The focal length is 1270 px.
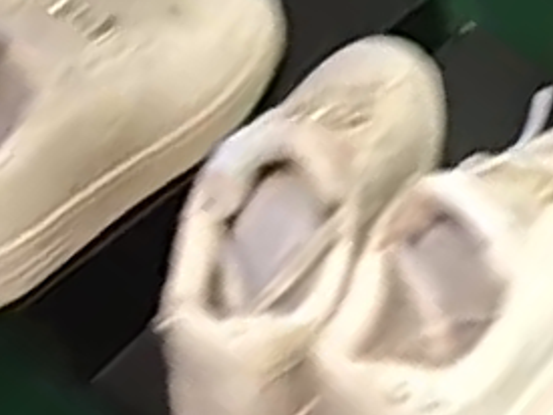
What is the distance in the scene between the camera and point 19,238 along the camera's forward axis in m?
0.667

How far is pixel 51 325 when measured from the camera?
77.2cm

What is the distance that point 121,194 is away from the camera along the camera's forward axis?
2.284 feet

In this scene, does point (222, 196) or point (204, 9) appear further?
point (204, 9)

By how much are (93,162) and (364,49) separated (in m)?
0.161

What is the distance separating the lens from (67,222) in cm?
68.2

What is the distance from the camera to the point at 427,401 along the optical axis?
20.17 inches

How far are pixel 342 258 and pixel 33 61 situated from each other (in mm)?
186

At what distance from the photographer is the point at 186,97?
708 mm

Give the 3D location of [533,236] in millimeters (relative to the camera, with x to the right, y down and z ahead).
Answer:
(109, 12, 530)

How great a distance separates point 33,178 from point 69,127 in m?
0.031

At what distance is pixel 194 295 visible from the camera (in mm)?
574

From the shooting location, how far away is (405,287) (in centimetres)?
57.0

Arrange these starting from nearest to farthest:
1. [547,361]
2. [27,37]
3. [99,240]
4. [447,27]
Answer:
[547,361] → [27,37] → [99,240] → [447,27]

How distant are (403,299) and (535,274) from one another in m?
0.068

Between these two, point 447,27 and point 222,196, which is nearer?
point 222,196

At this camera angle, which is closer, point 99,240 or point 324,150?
point 324,150

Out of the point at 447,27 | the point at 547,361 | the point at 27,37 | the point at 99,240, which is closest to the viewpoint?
the point at 547,361

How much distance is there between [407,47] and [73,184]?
0.650 feet

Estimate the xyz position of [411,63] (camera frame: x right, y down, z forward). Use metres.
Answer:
(0.075, -0.080, 0.704)

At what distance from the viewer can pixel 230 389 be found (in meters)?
0.553

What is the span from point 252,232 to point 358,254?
0.054m

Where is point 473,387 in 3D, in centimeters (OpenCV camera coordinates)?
(8.1, 7.4, 52.0)
